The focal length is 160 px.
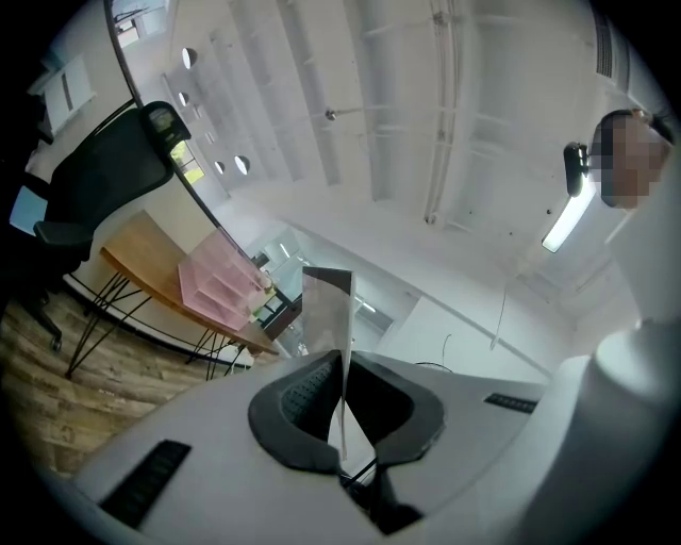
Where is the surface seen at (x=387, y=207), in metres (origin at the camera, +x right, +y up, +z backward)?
(0.880, 1.229, -2.878)

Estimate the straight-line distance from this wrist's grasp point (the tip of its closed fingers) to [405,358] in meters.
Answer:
1.763

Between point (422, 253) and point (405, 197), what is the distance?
1246 millimetres

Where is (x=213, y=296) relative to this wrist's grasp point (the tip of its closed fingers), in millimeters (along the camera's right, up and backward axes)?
(-503, -43, -411)

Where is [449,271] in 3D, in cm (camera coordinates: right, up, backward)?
(143.5, -0.7, -190.6)

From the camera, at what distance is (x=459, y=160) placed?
1446mm

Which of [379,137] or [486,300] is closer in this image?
[486,300]

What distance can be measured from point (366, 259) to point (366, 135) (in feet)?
6.528

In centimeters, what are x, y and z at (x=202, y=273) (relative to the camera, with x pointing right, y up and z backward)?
(-52.8, -0.6, -50.0)

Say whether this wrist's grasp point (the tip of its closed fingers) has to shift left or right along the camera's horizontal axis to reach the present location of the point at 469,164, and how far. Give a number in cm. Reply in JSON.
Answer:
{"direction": "right", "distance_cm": 162.0}

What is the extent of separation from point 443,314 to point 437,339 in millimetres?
301

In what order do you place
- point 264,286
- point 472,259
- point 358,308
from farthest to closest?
point 358,308
point 472,259
point 264,286

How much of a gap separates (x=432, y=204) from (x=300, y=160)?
3.475 m

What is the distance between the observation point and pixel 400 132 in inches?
74.15

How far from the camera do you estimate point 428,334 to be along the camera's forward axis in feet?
5.199

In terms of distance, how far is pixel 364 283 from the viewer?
418.8cm

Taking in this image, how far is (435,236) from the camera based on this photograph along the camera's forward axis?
226.2 centimetres

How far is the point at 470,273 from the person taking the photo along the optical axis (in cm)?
181.6

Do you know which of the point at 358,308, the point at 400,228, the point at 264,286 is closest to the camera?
the point at 264,286

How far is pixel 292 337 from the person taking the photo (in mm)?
3796

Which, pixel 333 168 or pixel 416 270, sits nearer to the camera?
pixel 416 270

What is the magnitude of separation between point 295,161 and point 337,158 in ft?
4.954

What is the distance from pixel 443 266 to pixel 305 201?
3.146m

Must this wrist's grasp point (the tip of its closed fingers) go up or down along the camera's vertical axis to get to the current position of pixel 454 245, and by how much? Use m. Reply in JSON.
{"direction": "up", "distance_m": 0.444}

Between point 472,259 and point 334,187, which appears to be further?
point 334,187

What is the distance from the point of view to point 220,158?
4.140 m

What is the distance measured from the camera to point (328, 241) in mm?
2690
